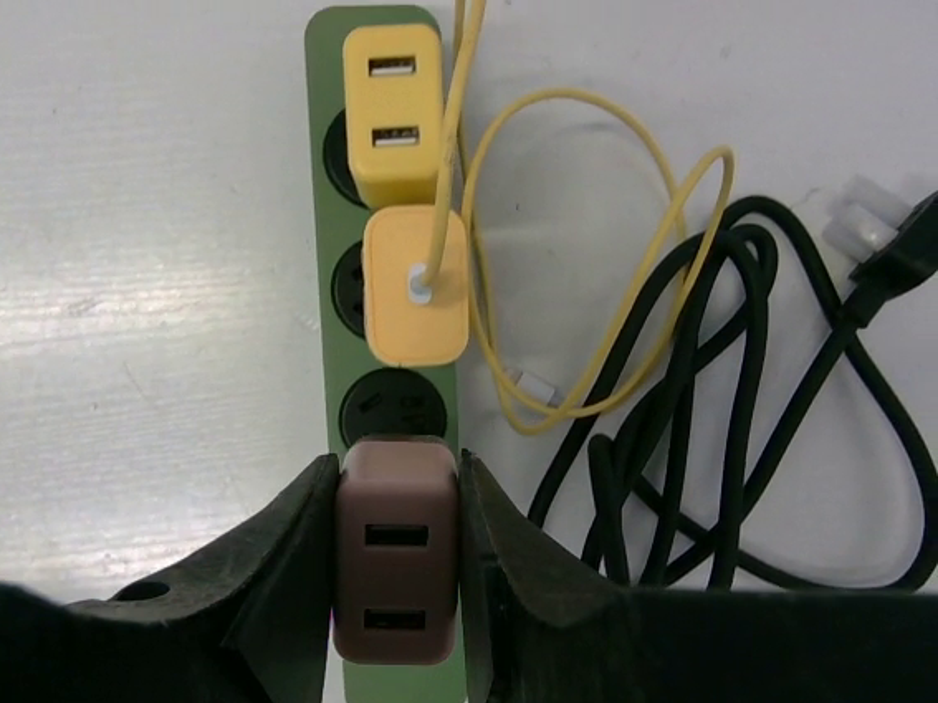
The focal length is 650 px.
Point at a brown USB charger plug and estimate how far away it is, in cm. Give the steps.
Location: (396, 498)
Endpoints: (394, 664), (398, 439)
Apparent size = sqrt((398 - 394)^2 + (664 - 439)^2) = 225 px
True size: about 4.5 cm
Depth = focal length * true size / apparent size = 650 * 4.5 / 225 = 13.0 cm
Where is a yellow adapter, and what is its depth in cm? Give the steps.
Location: (392, 63)
Endpoints: (347, 118), (442, 114)
Apparent size = sqrt((442 - 347)^2 + (118 - 114)^2) = 95 px
True size: about 2.5 cm
Depth = focal length * true size / apparent size = 650 * 2.5 / 95 = 17.1 cm
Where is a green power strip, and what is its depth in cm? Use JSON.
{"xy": [373, 399], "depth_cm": 22.0}
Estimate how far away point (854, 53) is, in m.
0.249
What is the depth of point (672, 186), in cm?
24.8
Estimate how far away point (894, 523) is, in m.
0.268
